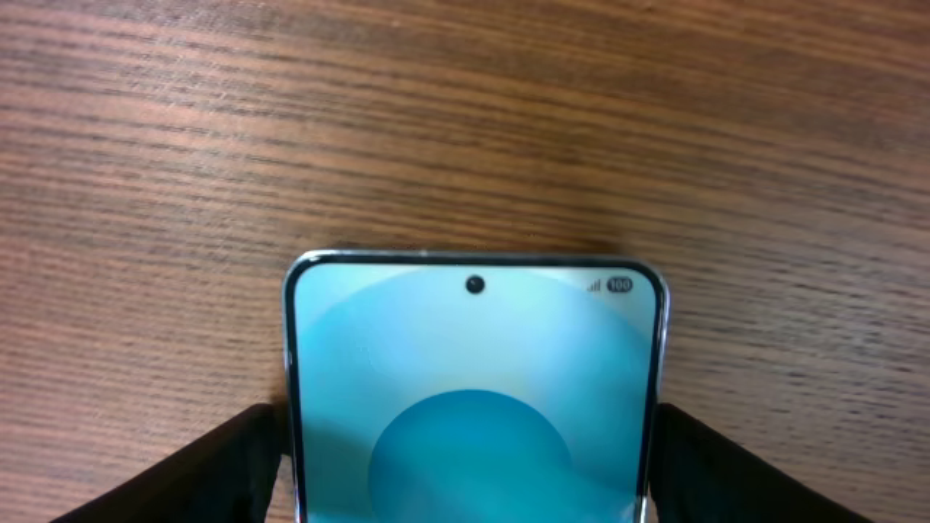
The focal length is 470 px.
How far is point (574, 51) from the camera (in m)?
0.09
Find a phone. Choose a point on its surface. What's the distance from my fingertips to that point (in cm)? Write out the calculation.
Where the fingertips would meet: pixel (461, 429), depth: about 9.5 cm
Phone: pixel (472, 361), depth: about 8.5 cm
Ahead = object depth - fingertip depth = 8.5 - 9.5 = -1.0 cm
Right of the fingertips: about 0.2 cm
Down from the fingertips: about -1.6 cm
Total distance = sqrt(ahead^2 + right^2 + down^2) = sqrt((-1.0)^2 + 0.2^2 + (-1.6)^2) = 1.9 cm
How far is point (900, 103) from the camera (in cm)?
8.9
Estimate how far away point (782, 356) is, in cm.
9.8
